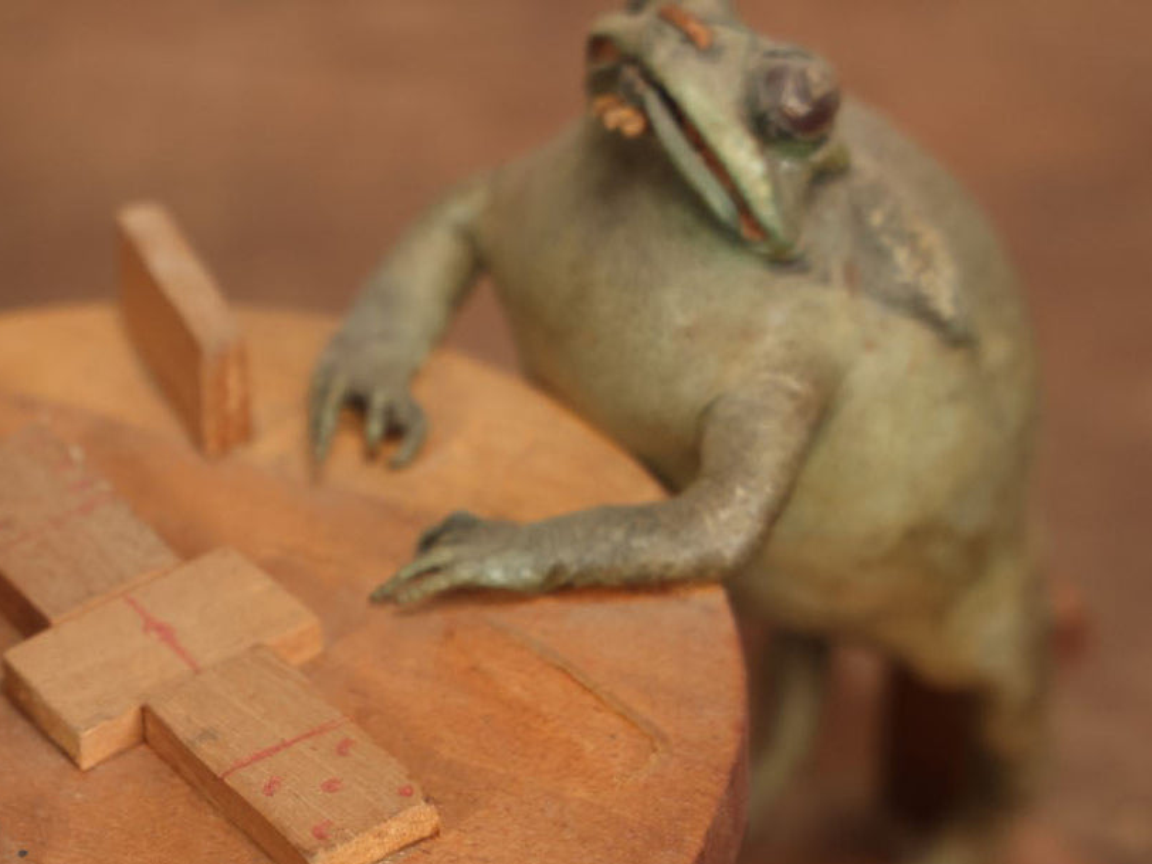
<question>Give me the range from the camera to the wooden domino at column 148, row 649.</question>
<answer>about 27.6 cm</answer>
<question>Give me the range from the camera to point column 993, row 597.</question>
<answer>about 33.2 cm</answer>
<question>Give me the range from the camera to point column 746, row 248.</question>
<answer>about 29.5 cm</answer>
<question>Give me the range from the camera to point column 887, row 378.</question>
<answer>about 29.9 cm</answer>
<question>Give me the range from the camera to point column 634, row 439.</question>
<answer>about 30.8 cm</answer>
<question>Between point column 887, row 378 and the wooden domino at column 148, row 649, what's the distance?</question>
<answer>about 7.8 cm</answer>
